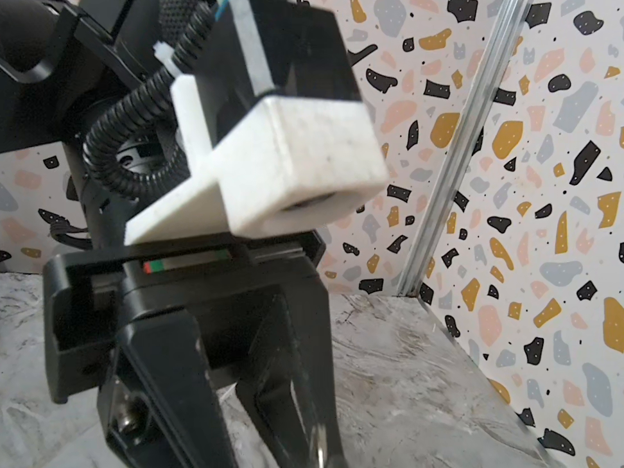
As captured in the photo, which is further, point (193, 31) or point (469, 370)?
point (469, 370)

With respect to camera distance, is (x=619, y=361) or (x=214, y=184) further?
(x=619, y=361)

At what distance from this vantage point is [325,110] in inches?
3.63

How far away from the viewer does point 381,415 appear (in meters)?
0.551

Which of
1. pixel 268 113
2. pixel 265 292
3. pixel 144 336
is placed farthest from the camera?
pixel 265 292

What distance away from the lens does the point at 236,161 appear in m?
0.093

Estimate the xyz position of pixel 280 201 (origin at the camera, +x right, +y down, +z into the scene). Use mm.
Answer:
(-6, -6, 85)

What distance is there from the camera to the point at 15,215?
64.2 centimetres

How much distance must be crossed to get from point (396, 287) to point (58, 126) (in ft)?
2.581

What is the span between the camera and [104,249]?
13.7 cm

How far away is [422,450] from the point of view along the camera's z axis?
0.518 m

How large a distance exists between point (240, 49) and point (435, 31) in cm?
71.9

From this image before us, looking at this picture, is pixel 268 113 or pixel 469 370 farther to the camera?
pixel 469 370

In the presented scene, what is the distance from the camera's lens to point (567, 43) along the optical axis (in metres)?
0.636

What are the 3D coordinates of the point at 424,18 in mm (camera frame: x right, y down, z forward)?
(184, -329, 699)

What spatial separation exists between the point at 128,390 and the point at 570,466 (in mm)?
649

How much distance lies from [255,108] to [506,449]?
2.014 feet

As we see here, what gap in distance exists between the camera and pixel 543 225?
64.7 centimetres

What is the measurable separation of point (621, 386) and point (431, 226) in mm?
404

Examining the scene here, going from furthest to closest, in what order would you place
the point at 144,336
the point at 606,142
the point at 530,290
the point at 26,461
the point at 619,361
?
1. the point at 530,290
2. the point at 606,142
3. the point at 619,361
4. the point at 26,461
5. the point at 144,336

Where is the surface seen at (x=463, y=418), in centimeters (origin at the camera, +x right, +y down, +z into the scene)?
(20.8, 23.7, 58.7)

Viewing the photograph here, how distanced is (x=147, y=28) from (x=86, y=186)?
0.228 ft

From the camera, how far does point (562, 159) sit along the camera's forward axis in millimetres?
627
